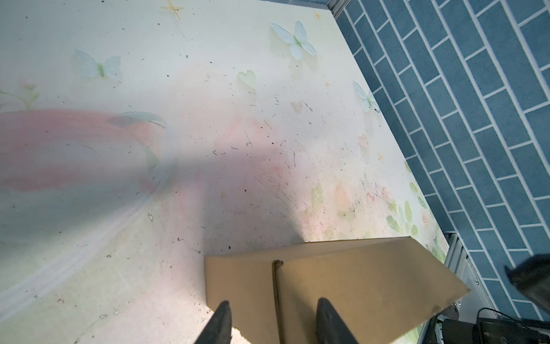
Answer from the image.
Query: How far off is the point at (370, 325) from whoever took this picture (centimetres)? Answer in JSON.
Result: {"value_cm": 10.3}
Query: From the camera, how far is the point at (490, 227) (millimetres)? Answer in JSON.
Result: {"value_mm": 548}
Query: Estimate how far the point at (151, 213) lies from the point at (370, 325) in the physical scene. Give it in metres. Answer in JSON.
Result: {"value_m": 0.216}
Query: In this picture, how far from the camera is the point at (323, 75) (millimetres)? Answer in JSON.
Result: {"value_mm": 473}
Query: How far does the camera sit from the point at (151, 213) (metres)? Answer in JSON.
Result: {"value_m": 0.213}
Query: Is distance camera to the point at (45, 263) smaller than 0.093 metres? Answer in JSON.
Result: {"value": false}
